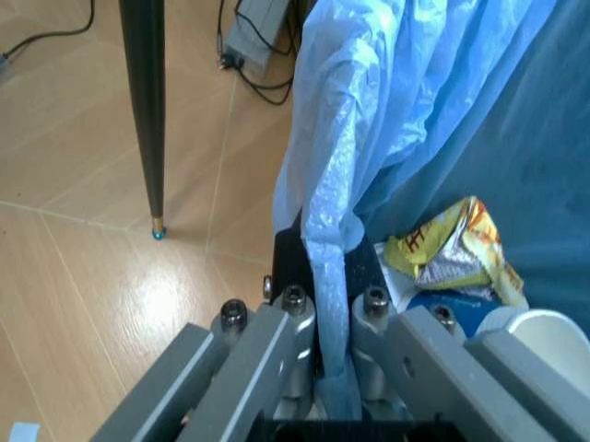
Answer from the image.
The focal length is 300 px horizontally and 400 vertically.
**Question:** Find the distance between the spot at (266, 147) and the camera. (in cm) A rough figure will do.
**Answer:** 90 cm

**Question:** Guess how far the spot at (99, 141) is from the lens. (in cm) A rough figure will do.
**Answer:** 79 cm

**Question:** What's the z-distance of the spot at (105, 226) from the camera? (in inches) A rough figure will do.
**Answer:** 29 in

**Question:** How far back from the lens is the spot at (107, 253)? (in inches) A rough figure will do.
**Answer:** 29 in

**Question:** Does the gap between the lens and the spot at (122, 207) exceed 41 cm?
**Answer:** yes

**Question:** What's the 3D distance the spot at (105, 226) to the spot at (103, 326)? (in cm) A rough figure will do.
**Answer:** 18 cm

